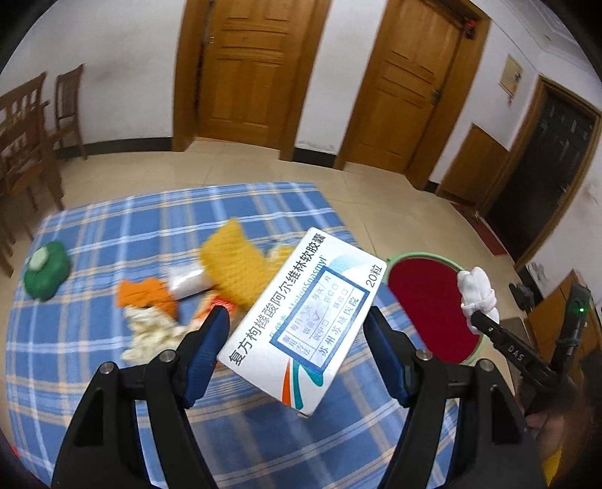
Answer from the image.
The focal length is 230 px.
- Would the white medicine box located at 301,324 make it through a 10 cm-wide passage? (Y/N)
- Y
- Of the checked tablecloth located at 113,226 and the white medicine box located at 301,324, which sits deeper in the scene?
- the checked tablecloth
- Estimate how far the checked tablecloth located at 113,226 lies from the white medicine box located at 301,324 in the physical scene. I need it in centimeters. Roughly is fine.
- ~34 cm
